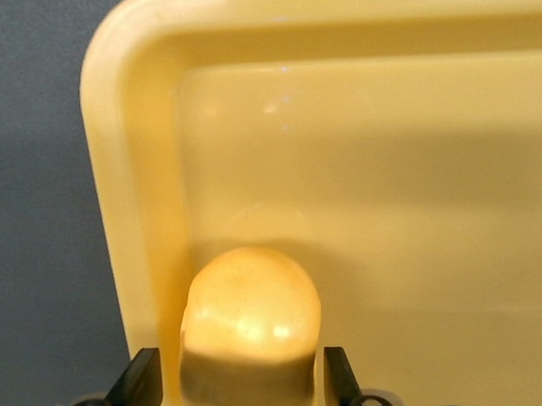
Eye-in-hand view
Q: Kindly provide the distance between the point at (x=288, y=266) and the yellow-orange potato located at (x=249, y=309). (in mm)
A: approximately 21 millimetres
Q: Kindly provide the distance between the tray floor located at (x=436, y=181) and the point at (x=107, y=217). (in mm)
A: approximately 128 millimetres
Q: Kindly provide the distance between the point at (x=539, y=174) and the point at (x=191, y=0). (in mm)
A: approximately 144 millimetres
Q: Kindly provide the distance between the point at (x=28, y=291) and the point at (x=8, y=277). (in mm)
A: approximately 11 millimetres
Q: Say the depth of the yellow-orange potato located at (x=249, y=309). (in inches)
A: approximately 5 inches
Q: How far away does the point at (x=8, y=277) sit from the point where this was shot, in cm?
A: approximately 19 centimetres
